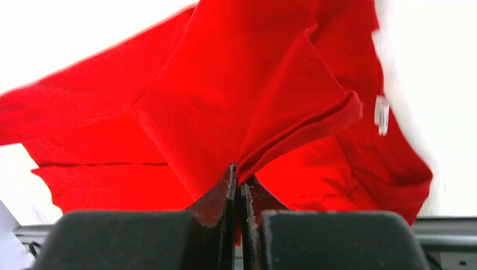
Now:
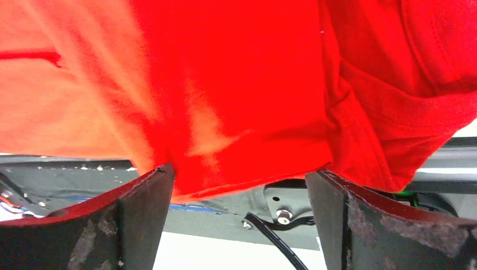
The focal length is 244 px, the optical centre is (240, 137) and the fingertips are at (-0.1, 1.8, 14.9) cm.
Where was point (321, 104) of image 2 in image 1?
[340, 192]
